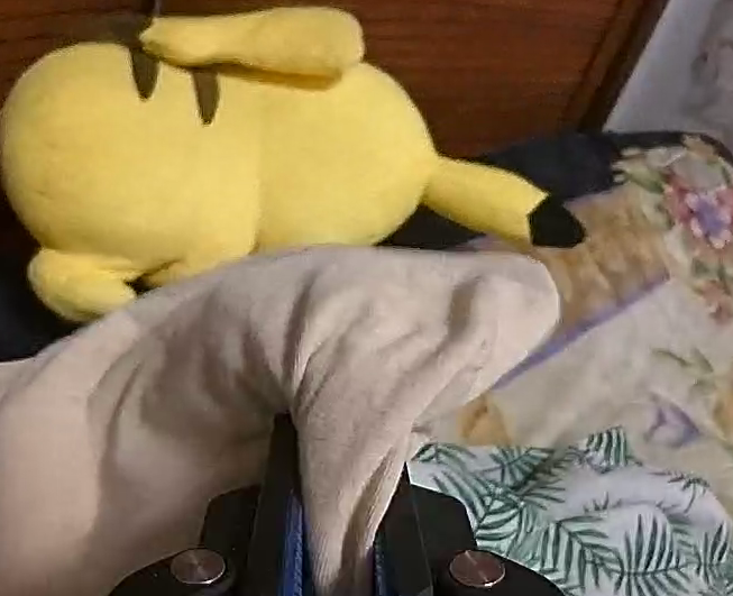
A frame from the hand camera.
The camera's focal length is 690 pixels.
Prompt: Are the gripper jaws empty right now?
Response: No, there is cream-colored fabric between them.

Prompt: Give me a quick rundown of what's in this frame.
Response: A black gripper has a cream-colored piece of fabric pinched between its jaws. Behind it, a yellow plush with brown stripes is lying down in front of a brown wooden panel. Floral and leaf-print fabrics cover the surface on the right.

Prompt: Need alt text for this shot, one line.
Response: A gripper holds cream fabric in front of a yellow plush toy lying on patterned bedding.

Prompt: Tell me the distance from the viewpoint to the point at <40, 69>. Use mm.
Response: Looks like 495 millimetres.

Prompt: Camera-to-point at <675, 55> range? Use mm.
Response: Depth: 1827 millimetres.

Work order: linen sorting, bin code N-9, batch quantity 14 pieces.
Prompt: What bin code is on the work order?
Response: The bin code is N-9.

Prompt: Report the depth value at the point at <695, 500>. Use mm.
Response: Roughly 561 millimetres from the viewpoint.

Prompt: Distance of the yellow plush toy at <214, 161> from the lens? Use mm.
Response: Looks like 522 millimetres.

